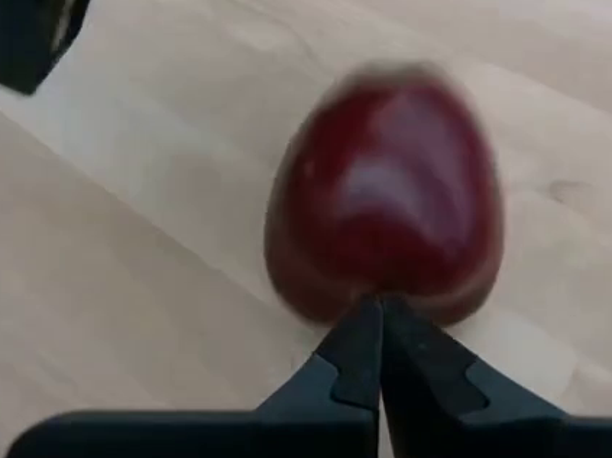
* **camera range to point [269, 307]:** 17.7 centimetres.
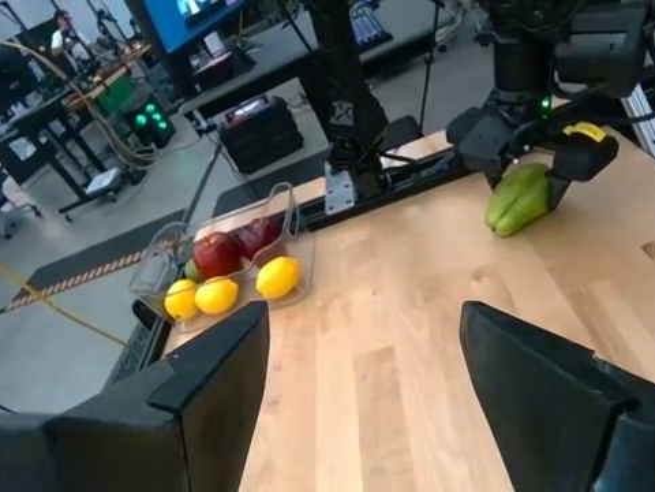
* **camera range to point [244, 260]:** 69.4 centimetres.
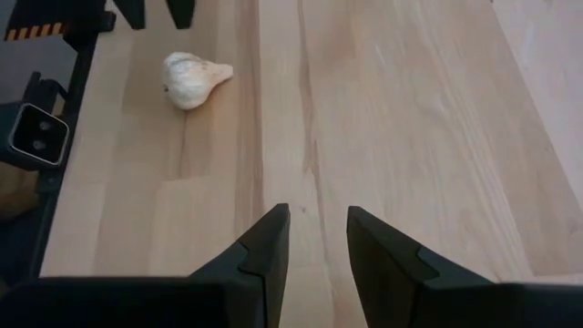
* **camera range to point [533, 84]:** 25.6 centimetres.
